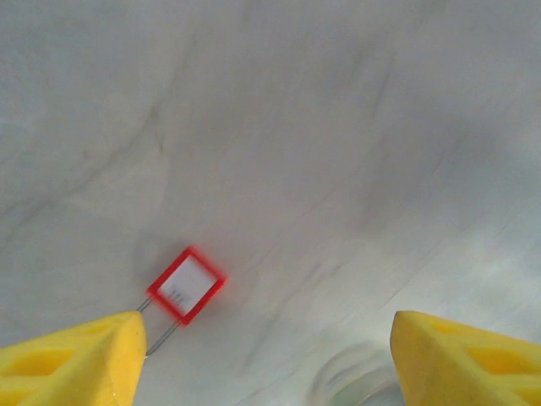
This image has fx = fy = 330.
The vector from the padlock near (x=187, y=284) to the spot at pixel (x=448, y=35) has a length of 335 millimeters.
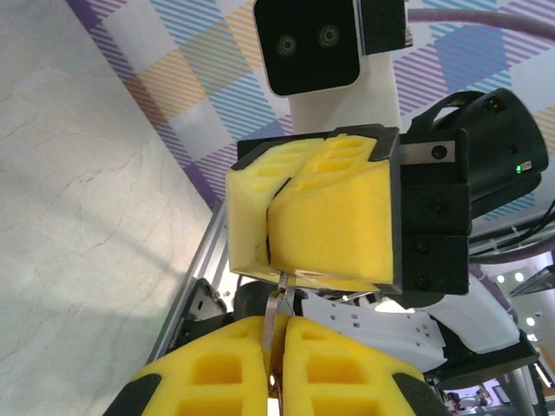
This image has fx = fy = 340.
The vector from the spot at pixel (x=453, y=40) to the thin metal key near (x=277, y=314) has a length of 570 millimeters.
